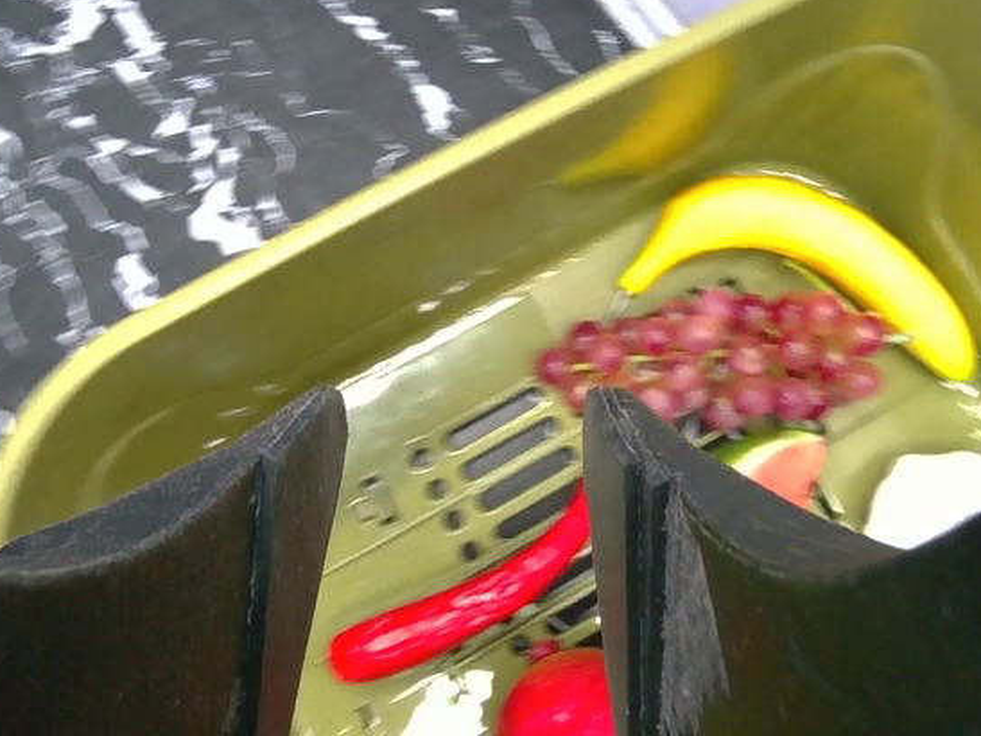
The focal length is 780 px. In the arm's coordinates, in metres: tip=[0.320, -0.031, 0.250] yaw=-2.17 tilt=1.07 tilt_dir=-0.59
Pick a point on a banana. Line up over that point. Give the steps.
Banana: at (802, 243)
Where the gripper would land: (483, 439)
Gap right in the image ≈ 0.143 m
Gap up in the image ≈ 0.085 m
Image right, in the arm's axes = (cos(yaw), sin(yaw)) = (cos(-2.17), sin(-2.17)) = (-0.564, -0.826)
Image up, in the arm's axes = (-sin(yaw), cos(yaw)) = (0.826, -0.564)
Move = gap right × image right + gap up × image up = 0.143 × (-0.564, -0.826) + 0.085 × (0.826, -0.564) = (-0.010, -0.166) m
New position = tip + move = (0.320, -0.031) + (-0.010, -0.166) = (0.310, -0.197) m
Length of the move = √((-0.010)² + (-0.166)²) = 0.166 m
Lined up to begin with (within 0.02 m)? 0.166 ≥ 0.02, so no
